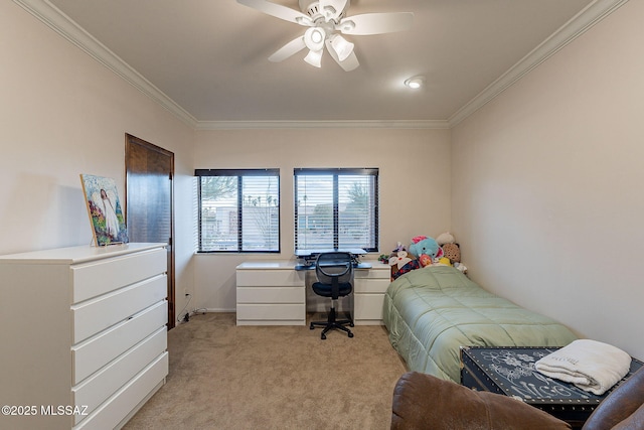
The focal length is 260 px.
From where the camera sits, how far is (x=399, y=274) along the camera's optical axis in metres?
3.47

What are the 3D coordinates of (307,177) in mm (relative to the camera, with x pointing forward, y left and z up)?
(3850, 215, 548)

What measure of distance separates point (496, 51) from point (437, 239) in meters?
2.33

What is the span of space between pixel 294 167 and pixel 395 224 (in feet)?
5.56

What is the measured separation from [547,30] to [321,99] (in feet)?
6.44

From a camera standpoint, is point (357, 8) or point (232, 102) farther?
point (232, 102)

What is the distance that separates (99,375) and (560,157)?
3.42m

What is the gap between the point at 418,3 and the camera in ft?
5.32

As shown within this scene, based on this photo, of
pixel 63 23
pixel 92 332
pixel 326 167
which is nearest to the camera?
pixel 92 332

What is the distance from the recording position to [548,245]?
2.09 meters

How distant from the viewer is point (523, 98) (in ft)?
7.68

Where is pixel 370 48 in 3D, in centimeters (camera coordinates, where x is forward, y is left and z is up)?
(208, -39, 132)

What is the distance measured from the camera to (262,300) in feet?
10.9

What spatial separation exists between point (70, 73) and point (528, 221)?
3.80 m

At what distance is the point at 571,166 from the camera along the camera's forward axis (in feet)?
6.22

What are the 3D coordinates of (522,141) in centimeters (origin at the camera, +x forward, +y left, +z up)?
(237, -182, 66)

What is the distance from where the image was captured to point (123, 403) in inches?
67.0

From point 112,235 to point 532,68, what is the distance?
3641 mm

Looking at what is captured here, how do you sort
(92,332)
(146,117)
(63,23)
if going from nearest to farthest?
1. (92,332)
2. (63,23)
3. (146,117)

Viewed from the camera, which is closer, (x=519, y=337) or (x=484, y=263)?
(x=519, y=337)

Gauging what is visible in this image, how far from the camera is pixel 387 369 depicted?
2.42 m

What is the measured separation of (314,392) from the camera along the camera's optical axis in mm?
2102

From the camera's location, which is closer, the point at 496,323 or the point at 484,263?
the point at 496,323
